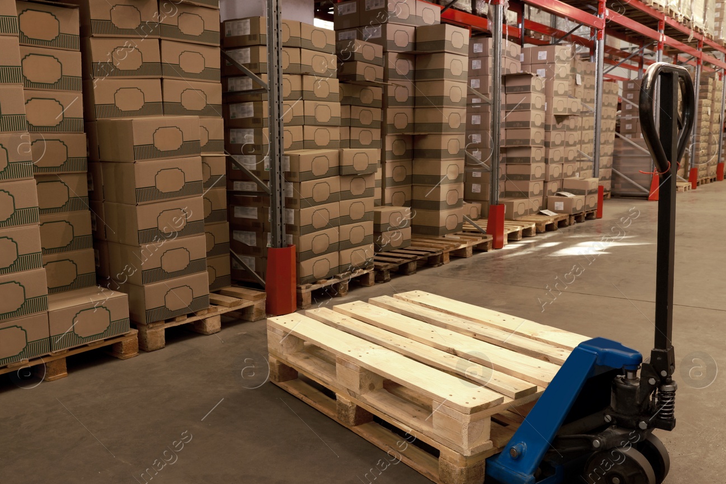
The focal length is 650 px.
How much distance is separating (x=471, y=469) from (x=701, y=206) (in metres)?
11.9

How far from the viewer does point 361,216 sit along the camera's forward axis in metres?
6.02

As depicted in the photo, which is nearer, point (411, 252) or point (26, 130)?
point (26, 130)

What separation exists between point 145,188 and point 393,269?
10.1 feet

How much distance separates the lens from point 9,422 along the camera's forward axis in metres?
3.28

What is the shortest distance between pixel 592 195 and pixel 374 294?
632 centimetres

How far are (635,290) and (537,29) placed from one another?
846 centimetres

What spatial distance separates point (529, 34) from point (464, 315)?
11.4 m

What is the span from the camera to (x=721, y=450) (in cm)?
296

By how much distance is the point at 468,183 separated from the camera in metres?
9.29

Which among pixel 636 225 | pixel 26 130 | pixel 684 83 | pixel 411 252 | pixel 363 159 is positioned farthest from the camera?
pixel 636 225

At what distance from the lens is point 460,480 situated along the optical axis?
8.40 ft

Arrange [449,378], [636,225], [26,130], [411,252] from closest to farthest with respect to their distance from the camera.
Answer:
[449,378] → [26,130] → [411,252] → [636,225]

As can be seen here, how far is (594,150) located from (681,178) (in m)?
7.08

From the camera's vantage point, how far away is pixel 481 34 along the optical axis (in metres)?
12.1

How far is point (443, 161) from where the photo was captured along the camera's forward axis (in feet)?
24.6

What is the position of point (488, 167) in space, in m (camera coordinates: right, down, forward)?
(1.67, -0.99, 8.64)

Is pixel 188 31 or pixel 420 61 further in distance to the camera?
pixel 420 61

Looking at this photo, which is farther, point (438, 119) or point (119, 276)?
point (438, 119)

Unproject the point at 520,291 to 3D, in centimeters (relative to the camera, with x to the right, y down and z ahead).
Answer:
(146, 46, 601)

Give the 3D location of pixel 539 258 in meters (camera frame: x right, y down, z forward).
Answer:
(2.07, 0.20, 7.59)

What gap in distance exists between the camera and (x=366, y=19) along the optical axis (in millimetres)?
7303

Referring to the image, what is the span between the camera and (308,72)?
229 inches
